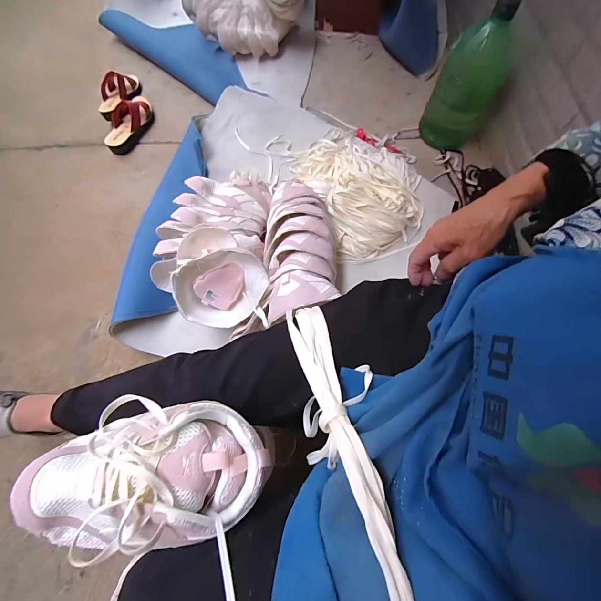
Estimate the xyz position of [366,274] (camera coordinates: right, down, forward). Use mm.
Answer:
(169, -67, 824)

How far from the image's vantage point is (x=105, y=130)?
41.65 inches

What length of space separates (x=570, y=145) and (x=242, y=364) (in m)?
0.414

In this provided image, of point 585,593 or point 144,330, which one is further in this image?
point 144,330

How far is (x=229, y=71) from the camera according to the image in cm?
119.8

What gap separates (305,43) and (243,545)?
1.576 m

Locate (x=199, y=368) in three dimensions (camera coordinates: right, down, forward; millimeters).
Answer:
(-138, 94, 439)

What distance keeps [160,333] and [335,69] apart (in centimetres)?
115.6

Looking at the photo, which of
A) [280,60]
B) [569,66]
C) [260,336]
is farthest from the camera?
[280,60]

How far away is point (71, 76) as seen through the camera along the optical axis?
1.245m

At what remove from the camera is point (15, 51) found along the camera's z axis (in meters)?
1.285

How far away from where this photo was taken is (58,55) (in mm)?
1271

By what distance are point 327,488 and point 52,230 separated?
100.6cm

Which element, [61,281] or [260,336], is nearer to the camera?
[260,336]

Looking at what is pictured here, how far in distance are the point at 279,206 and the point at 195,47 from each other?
951mm

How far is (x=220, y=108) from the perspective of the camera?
1.029 metres

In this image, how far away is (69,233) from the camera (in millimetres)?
896

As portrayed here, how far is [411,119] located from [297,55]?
0.526m

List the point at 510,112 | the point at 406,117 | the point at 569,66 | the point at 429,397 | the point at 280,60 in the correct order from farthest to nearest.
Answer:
the point at 280,60
the point at 406,117
the point at 510,112
the point at 569,66
the point at 429,397

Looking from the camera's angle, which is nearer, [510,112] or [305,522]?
[305,522]

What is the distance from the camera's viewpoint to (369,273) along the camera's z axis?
827mm

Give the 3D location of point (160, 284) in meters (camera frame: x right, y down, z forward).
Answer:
(-0.325, -0.038, 0.745)

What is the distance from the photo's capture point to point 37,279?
2.768 ft
